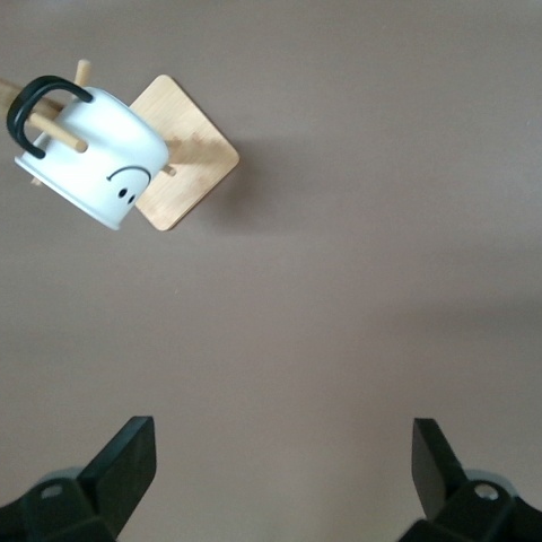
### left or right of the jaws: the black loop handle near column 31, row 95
Left.

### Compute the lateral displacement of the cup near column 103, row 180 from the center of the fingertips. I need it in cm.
Left 15.3 centimetres.

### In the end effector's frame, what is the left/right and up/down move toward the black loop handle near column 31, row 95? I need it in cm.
Left 19.0 centimetres, up 17.7 centimetres.

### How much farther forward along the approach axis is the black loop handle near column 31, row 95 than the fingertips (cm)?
Roughly 16.1 centimetres.

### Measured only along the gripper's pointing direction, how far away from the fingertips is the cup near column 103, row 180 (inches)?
Roughly 7.3 inches.

